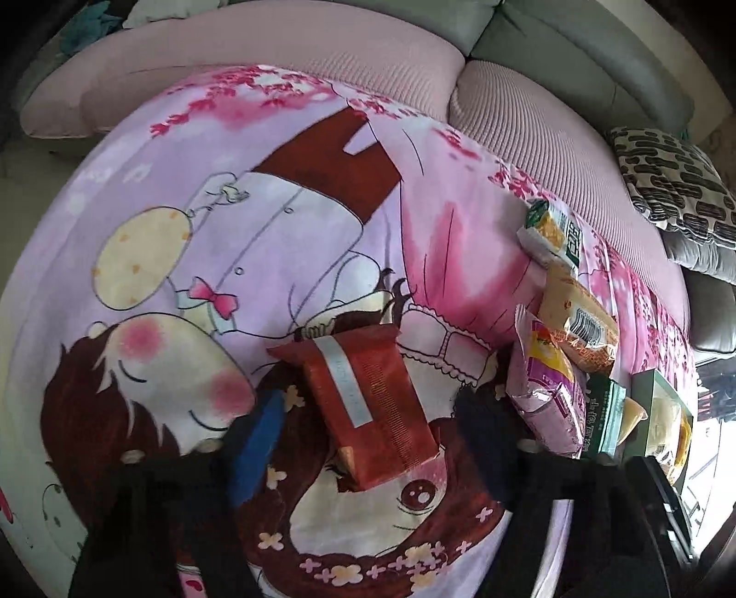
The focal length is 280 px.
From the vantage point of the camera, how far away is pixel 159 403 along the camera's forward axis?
0.337 feet

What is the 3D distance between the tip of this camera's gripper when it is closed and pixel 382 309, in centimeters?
4.2

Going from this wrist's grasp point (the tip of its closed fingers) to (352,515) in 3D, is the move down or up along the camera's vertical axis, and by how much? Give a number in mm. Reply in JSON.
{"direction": "down", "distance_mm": 65}

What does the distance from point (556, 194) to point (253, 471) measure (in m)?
0.384

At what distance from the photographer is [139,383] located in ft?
0.331

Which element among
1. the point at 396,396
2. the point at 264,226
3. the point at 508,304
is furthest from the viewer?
the point at 508,304

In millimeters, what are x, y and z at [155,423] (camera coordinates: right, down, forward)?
(-101, 51, 100)

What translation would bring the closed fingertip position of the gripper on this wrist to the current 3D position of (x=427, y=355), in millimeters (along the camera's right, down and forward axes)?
(33, -14, 19)

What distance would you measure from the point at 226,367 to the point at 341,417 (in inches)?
2.31

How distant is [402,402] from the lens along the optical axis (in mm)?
116

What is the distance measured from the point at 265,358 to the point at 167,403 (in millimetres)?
55

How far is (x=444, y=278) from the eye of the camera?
162 millimetres

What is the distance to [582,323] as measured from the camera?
0.152 m

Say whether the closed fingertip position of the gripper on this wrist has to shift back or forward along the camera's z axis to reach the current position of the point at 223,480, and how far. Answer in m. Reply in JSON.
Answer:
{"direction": "back", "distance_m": 0.067}

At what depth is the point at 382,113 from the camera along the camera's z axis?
20.3 cm

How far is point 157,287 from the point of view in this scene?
11.3 centimetres

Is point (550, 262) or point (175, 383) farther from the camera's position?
point (550, 262)

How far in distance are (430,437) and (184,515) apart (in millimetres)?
101

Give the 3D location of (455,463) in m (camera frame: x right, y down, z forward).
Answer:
(0.049, 0.081, 0.136)

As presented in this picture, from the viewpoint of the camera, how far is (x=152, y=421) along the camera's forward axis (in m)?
0.099

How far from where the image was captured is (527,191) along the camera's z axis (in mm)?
224

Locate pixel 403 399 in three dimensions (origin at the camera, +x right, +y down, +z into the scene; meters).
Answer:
(0.016, 0.035, 0.116)

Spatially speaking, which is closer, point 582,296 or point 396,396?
point 396,396

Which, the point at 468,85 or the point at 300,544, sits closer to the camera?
the point at 300,544

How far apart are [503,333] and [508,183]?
0.152 m

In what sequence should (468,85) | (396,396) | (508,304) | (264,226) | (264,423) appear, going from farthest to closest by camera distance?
1. (468,85)
2. (508,304)
3. (264,226)
4. (396,396)
5. (264,423)

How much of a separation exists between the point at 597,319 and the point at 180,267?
0.264 metres
